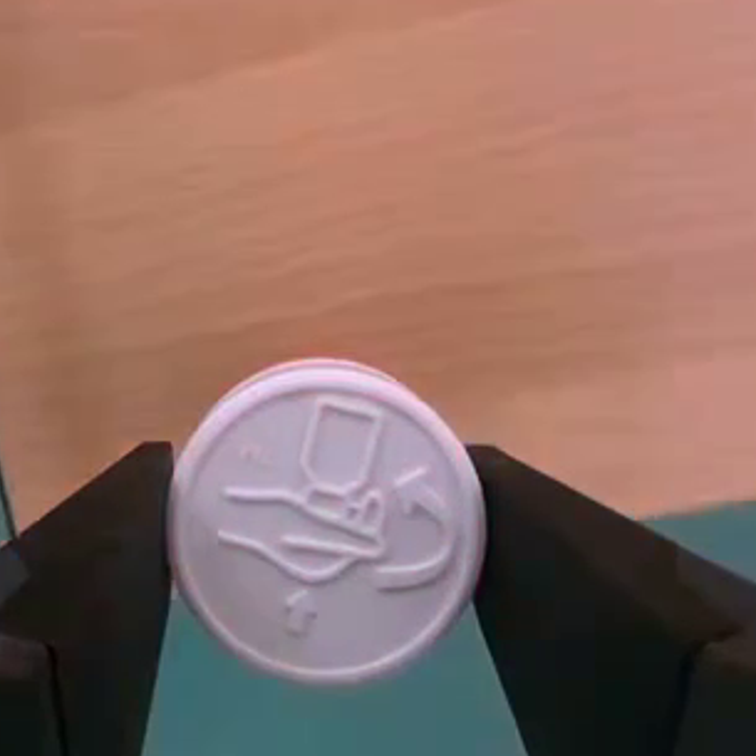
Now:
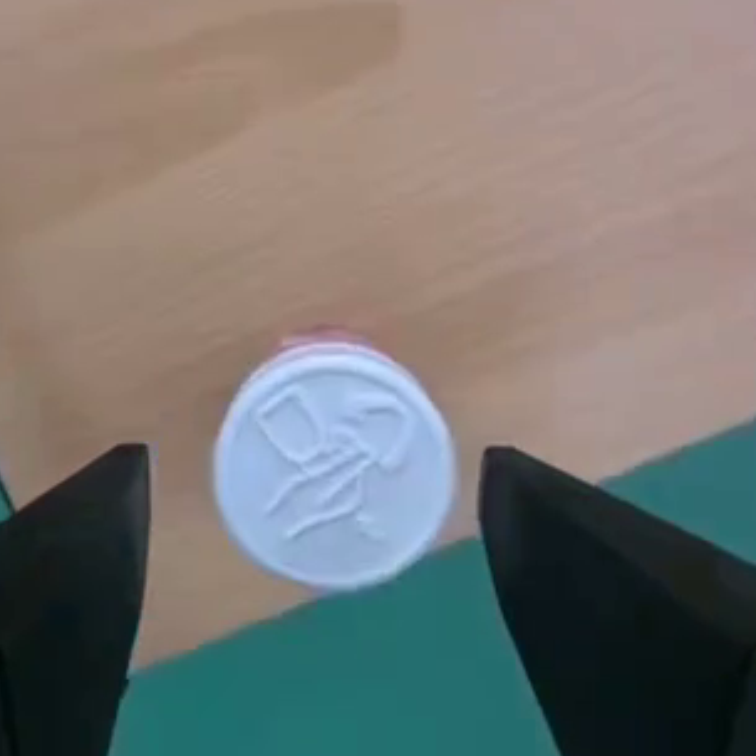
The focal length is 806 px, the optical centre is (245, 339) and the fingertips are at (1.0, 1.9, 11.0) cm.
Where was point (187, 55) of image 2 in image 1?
out of view
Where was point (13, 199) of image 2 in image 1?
[55, 77]
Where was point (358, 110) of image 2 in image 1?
[457, 47]
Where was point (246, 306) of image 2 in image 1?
[289, 242]
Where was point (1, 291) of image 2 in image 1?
[21, 172]
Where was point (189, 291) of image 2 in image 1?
[229, 213]
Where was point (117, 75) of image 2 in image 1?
out of view
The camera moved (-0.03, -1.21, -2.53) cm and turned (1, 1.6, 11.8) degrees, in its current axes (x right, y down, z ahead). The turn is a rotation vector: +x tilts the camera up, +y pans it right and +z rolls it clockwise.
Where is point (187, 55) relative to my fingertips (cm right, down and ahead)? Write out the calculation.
In image 1: out of view, so can't triangulate
Estimated depth ~ 22.1 cm
Right of the camera = (x - centre x) * depth / focal length = (187 - 245) * 22.1 / 806 = -1.6 cm
Down from the camera = (y - centre y) * depth / focal length = (55 - 339) * 22.1 / 806 = -7.8 cm
From the fingertips = (right, down, depth) - fingertips = (-1.6, -7.8, 22.1) - (1.0, 1.9, 11.0) = (-2.6, -9.7, 11.1) cm
If I closed now, would that point be between the fingertips? no
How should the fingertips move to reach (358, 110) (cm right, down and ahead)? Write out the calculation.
In image 1: (457, 47)
Lens distortion: small
With the camera's turn undone = (457, 47) rotated by (-1, -1.6, -11.8) degrees = (370, 30)
Shift in y = 30 - 110 = -80 px
Pixels from centre = 30 - 339 = -309 px
Depth = (focal length * move down - pixels from centre * move ahead) / shift = (806 * (-1.21) - (-309) * (-2.53)) / (-80) = (-975.26 - 781.77) / (-80) = -1757.03 / (-80) = 22.0 cm
Right of the camera = (x - centre x) * depth / focal length = (358 - 245) * 22.0 / 806 = 3.1 cm
Down from the camera = (y - centre y) * depth / focal length = (110 - 339) * 22.0 / 806 = -6.3 cm
From the fingertips = (right, down, depth) - fingertips = (3.1, -6.3, 22.0) - (1.0, 1.9, 11.0) = (2.1, -8.2, 11.0) cm
If I closed now, would that point be between the fingertips? no
